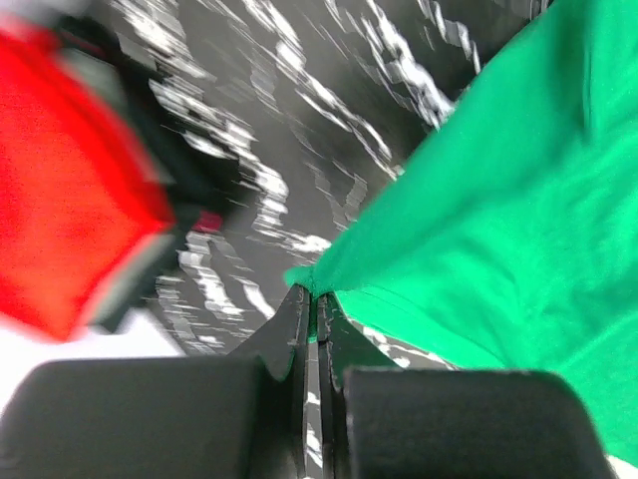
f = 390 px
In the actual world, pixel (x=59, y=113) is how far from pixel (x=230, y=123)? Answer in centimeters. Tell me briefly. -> Around 13.0 cm.
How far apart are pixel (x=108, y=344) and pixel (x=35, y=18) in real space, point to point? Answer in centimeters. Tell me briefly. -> I get 34.7 cm.
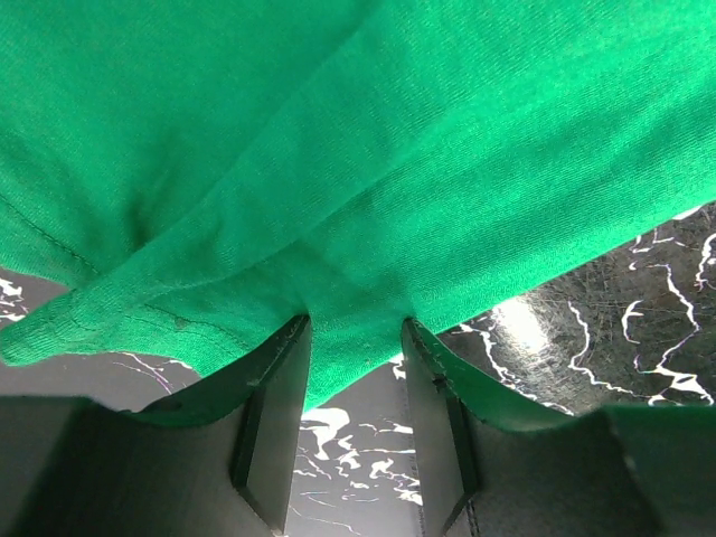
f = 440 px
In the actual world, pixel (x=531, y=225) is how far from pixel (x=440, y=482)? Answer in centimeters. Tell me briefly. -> Around 7.1 cm.
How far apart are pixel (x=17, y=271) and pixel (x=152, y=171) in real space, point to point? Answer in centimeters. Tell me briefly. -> I get 4.6 cm.
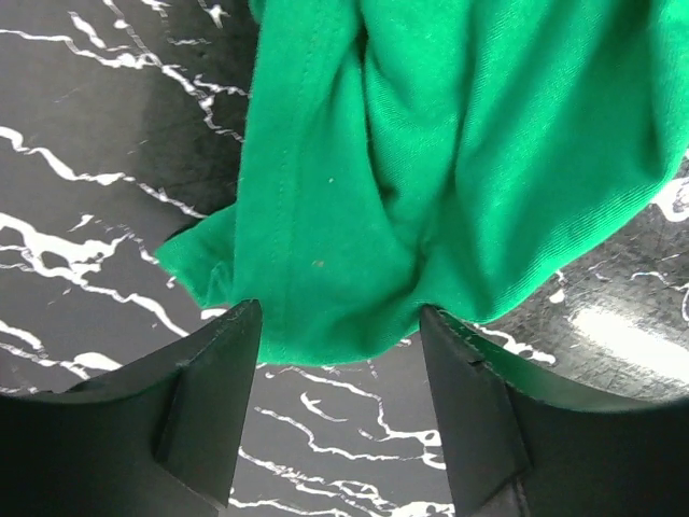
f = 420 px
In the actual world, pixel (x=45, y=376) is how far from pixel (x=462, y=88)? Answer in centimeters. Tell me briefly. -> Around 22.3 cm.
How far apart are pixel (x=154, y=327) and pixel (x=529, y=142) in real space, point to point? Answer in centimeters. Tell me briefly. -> I get 16.7 cm.
